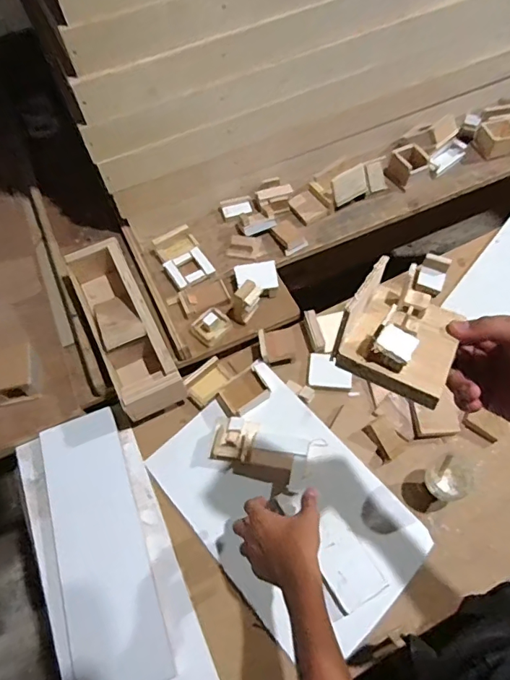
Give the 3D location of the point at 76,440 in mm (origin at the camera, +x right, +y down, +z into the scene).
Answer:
(-302, 170, 803)

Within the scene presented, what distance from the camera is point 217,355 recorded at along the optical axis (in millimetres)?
879

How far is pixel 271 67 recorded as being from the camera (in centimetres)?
86.8

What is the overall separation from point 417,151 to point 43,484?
0.974 meters

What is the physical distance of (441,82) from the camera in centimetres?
107.7

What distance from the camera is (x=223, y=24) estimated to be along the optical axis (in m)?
0.777

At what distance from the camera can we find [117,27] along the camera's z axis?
712 millimetres

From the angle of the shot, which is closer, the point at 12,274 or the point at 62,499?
the point at 62,499

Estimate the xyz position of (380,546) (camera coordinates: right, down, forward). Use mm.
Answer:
(184, 303, 697)

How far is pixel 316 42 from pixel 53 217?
0.633 metres

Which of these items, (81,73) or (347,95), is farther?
(347,95)

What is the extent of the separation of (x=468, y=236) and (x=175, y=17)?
5.030 ft

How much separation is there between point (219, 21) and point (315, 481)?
29.72 inches

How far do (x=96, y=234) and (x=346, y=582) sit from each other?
815mm

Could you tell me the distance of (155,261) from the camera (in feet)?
3.242

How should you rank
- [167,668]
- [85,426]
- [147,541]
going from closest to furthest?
1. [167,668]
2. [147,541]
3. [85,426]

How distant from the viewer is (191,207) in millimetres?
1019

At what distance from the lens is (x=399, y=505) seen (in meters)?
0.729

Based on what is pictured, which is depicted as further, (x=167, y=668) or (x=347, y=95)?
(x=347, y=95)

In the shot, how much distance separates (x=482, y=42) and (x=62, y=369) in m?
1.132

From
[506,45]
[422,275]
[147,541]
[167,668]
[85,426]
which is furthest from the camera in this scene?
[506,45]

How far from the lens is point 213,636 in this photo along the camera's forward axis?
67.3 cm

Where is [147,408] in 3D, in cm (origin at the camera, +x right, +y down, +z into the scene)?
(-17.6, 11.3, 78.1)
